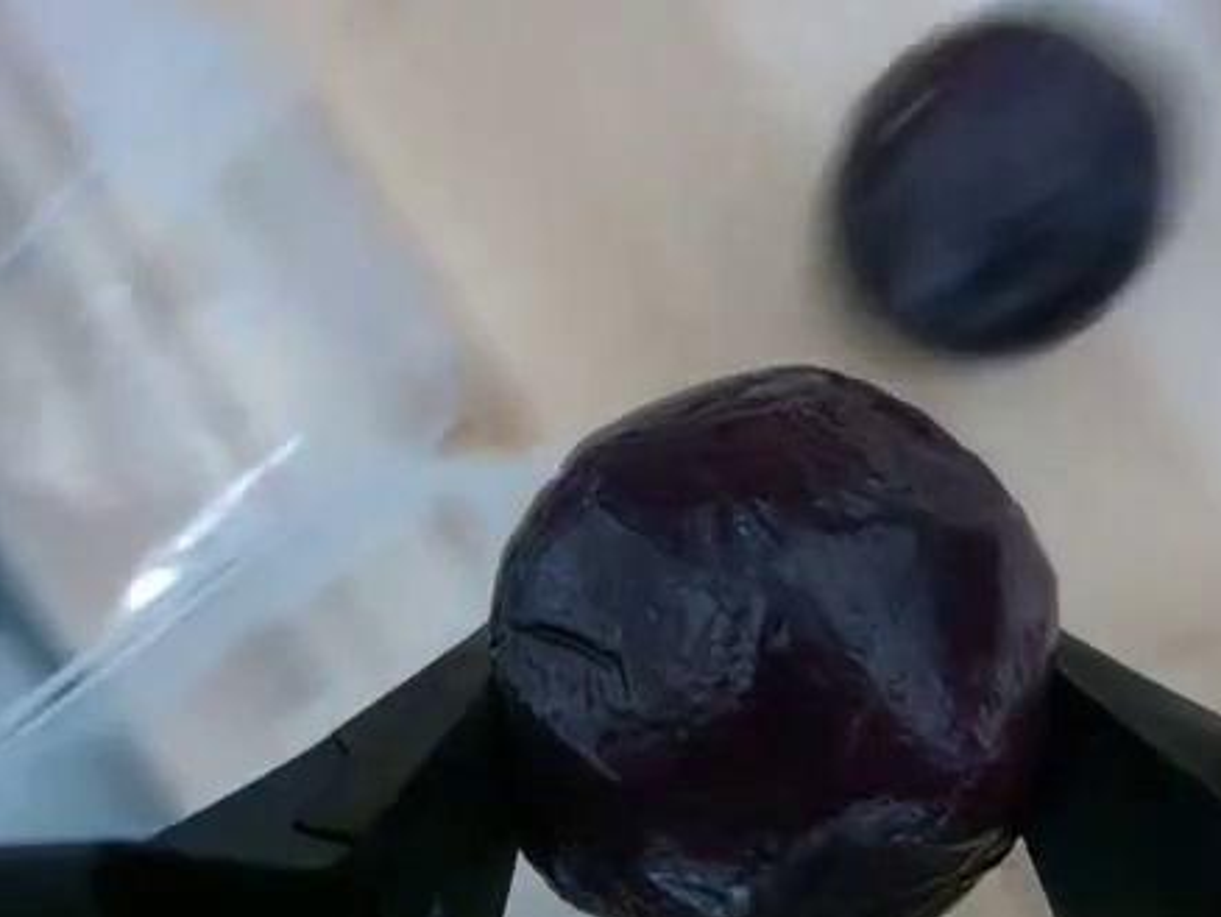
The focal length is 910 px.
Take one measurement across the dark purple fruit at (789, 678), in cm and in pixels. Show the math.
Physical size ≈ 5.2 cm
Endpoints: (508, 726), (1055, 633)
Size in the image = √((1055 - 508)² + (726 - 633)²) = 555 px
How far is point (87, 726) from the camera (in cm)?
28.4
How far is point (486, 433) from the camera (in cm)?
24.5
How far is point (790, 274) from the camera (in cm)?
21.6
